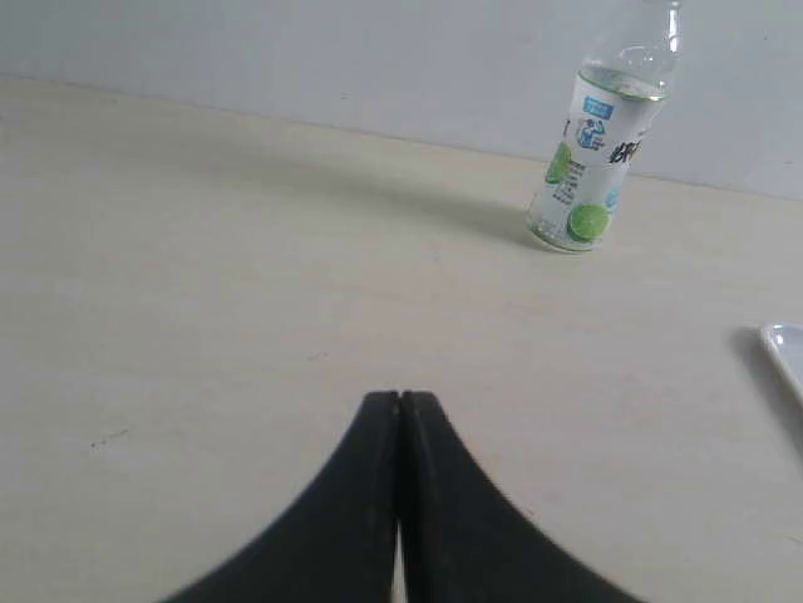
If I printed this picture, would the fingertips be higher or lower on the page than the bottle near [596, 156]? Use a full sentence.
The fingertips are lower in the picture.
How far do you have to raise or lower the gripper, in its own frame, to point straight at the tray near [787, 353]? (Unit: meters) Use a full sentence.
For the arm to point straight at the tray near [787, 353], its up/down shift in the gripper's own frame is 0.146 m down.
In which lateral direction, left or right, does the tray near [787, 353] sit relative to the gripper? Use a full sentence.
Relative to the end effector, the tray near [787, 353] falls on the right.
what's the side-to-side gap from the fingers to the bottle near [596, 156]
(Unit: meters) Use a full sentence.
For the fingers to line up with the bottle near [596, 156], the hand should shift 0.153 m right.
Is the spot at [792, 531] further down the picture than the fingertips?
Yes.
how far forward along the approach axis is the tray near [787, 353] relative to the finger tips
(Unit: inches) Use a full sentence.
The along-axis distance from the fingertips to the tray near [787, 353] works out to 12.3 in.
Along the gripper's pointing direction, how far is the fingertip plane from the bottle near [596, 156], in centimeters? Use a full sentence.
The approach-axis offset between the TCP and the bottle near [596, 156] is 38.6 cm.
